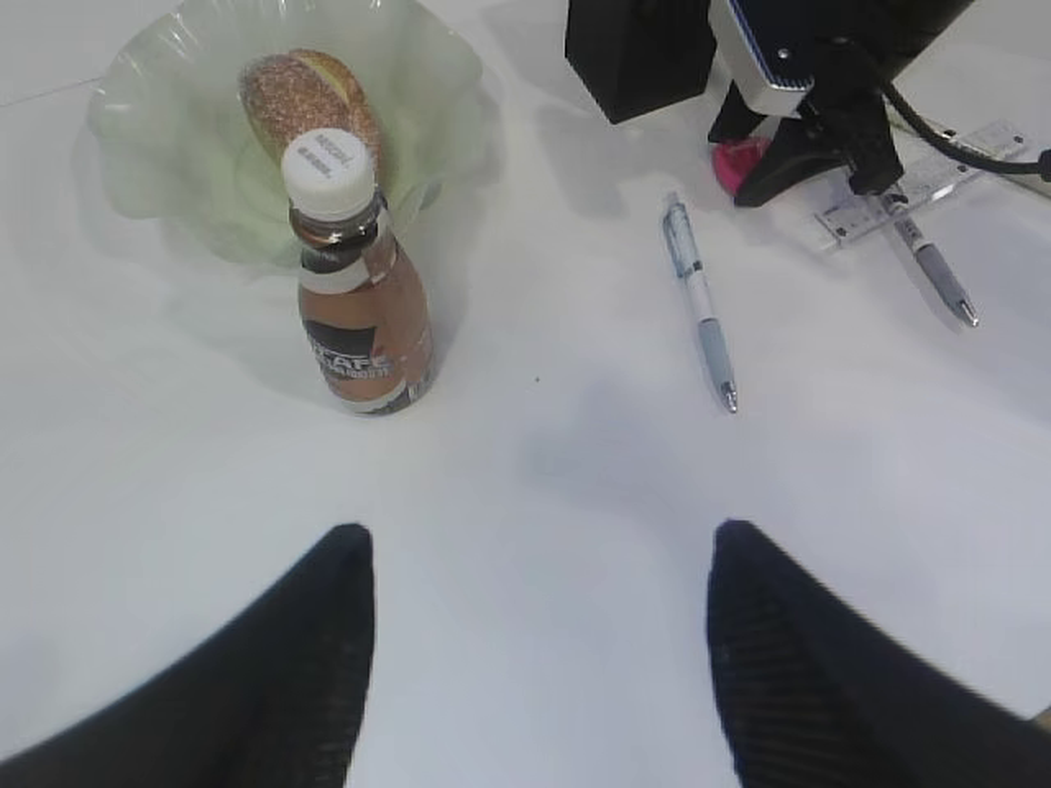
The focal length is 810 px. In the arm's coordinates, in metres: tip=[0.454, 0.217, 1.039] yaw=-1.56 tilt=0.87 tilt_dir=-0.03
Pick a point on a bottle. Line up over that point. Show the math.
Bottle: at (363, 302)
Spot straight below the gripper: (502, 731)
Error right in the image ~ -0.063 m
Error up in the image ~ 0.156 m
Image right, in the arm's axes = (cos(yaw), sin(yaw)) = (cos(-1.56), sin(-1.56)) = (0.011, -1.000)
Image up, in the arm's axes = (-sin(yaw), cos(yaw)) = (1.000, 0.011)
Move = error right * image right + error up * image up = -0.063 * (0.011, -1.000) + 0.156 * (1.000, 0.011) = (0.155, 0.065) m
New position = tip + move = (0.454, 0.217) + (0.155, 0.065) = (0.609, 0.282) m
Distance to move = sqrt(0.155**2 + 0.065**2) = 0.168 m
Lined up before moving (within 0.02 m)? 0.168 >= 0.02, so no
